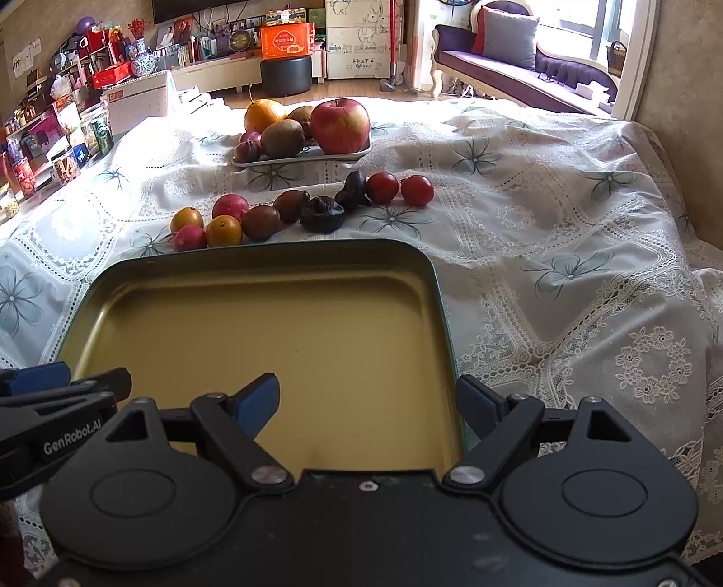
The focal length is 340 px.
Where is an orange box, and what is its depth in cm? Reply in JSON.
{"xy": [282, 41], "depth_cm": 185.0}
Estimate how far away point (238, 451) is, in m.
0.062
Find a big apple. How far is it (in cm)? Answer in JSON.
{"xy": [340, 123], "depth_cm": 35.6}
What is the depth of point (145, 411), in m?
0.071
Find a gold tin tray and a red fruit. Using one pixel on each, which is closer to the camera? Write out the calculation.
Gold tin tray: at (347, 320), depth ~ 24.7 cm
Red fruit: at (418, 190), depth ~ 33.5 cm
Comparison: 24.7 < 33.5
Closer: gold tin tray
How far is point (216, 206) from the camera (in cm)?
32.4
